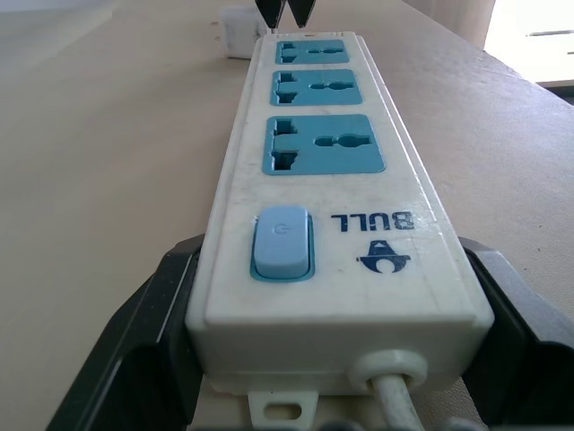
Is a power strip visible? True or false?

True

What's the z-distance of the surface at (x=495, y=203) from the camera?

About 5.3 inches from the camera.

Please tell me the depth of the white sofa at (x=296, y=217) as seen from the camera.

I can't find the white sofa in this picture.

